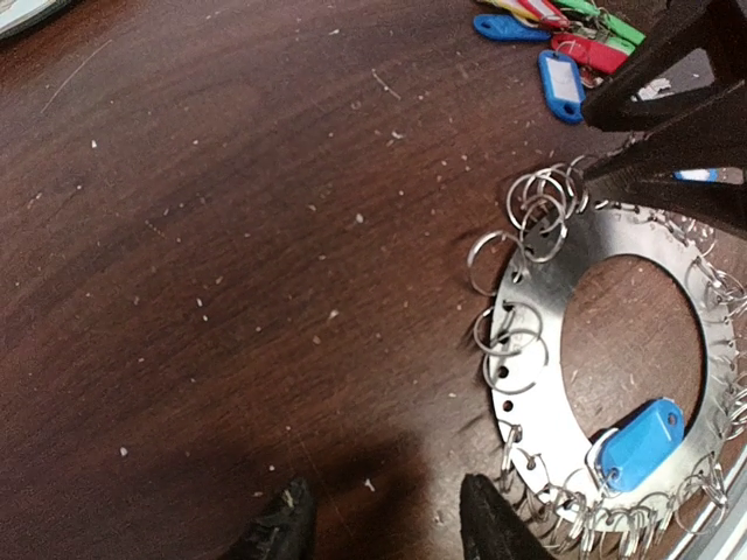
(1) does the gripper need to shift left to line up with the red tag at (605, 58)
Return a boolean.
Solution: False
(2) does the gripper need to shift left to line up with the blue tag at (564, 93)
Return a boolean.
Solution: False
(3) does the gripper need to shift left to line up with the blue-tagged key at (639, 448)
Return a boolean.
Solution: False
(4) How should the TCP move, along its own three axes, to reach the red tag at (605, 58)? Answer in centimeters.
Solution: 11.6 to the right; 13.2 up; 14.1 forward
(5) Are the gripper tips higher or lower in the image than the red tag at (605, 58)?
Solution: Lower
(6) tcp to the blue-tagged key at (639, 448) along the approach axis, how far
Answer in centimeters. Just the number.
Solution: 2.1
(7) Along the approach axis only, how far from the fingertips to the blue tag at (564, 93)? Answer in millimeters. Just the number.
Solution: 125
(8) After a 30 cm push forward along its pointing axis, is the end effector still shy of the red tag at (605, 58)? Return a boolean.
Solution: False
